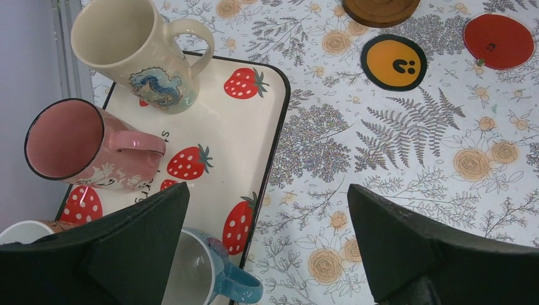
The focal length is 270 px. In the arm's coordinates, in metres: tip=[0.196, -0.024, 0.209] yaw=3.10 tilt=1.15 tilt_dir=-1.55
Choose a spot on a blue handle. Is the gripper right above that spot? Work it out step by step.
Blue handle: at (242, 288)
Where the gripper would land: (290, 213)
Gap right in the picture ≈ -0.039 m
Gap up in the picture ≈ -0.072 m
Picture right, in the arm's axes = (cos(yaw), sin(yaw)) = (cos(3.10), sin(3.10)) = (-0.999, 0.042)
Picture up, in the arm's axes = (-sin(yaw), cos(yaw)) = (-0.042, -0.999)
Move = gap right · picture right + gap up · picture up = -0.039 · (-0.999, 0.042) + (-0.072) · (-0.042, -0.999) = (0.042, 0.070) m
Target = tip + move = (0.196, -0.024) + (0.042, 0.070) = (0.238, 0.046) m
Distance to move = √(0.042² + 0.070²) = 0.082 m
Lined up (within 0.02 m)? 0.082 ≥ 0.02, so no
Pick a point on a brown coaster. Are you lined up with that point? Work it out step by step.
Brown coaster: at (377, 13)
Where the gripper would land: (290, 213)
Gap right in the picture ≈ 0.128 m
Gap up in the picture ≈ 0.280 m
Picture right, in the arm's axes = (cos(yaw), sin(yaw)) = (cos(3.10), sin(3.10)) = (-0.999, 0.042)
Picture up, in the arm's axes = (-sin(yaw), cos(yaw)) = (-0.042, -0.999)
Move = gap right · picture right + gap up · picture up = 0.128 · (-0.999, 0.042) + 0.280 · (-0.042, -0.999) = (-0.140, -0.274) m
Target = tip + move = (0.196, -0.024) + (-0.140, -0.274) = (0.056, -0.298) m
Distance to move = √((-0.140)² + (-0.274)²) = 0.308 m
Lined up (within 0.02 m)? 0.308 ≥ 0.02, so no
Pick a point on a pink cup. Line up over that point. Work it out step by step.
Pink cup: at (86, 149)
Where the gripper would land: (290, 213)
Gap right in the picture ≈ -0.241 m
Gap up in the picture ≈ 0.072 m
Picture right, in the arm's axes = (cos(yaw), sin(yaw)) = (cos(3.10), sin(3.10)) = (-0.999, 0.042)
Picture up, in the arm's axes = (-sin(yaw), cos(yaw)) = (-0.042, -0.999)
Move = gap right · picture right + gap up · picture up = -0.241 · (-0.999, 0.042) + 0.072 · (-0.042, -0.999) = (0.238, -0.082) m
Target = tip + move = (0.196, -0.024) + (0.238, -0.082) = (0.434, -0.106) m
Distance to move = √(0.238² + (-0.082)²) = 0.252 m
Lined up before the move (within 0.02 m)? 0.252 ≥ 0.02, so no
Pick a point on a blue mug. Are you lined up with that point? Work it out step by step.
Blue mug: at (204, 276)
Where the gripper would land: (290, 213)
Gap right in the picture ≈ -0.102 m
Gap up in the picture ≈ -0.074 m
Picture right, in the arm's axes = (cos(yaw), sin(yaw)) = (cos(3.10), sin(3.10)) = (-0.999, 0.042)
Picture up, in the arm's axes = (-sin(yaw), cos(yaw)) = (-0.042, -0.999)
Move = gap right · picture right + gap up · picture up = -0.102 · (-0.999, 0.042) + (-0.074) · (-0.042, -0.999) = (0.105, 0.070) m
Target = tip + move = (0.196, -0.024) + (0.105, 0.070) = (0.301, 0.046) m
Distance to move = √(0.105² + 0.070²) = 0.126 m
Lined up (within 0.02 m)? 0.126 ≥ 0.02, so no
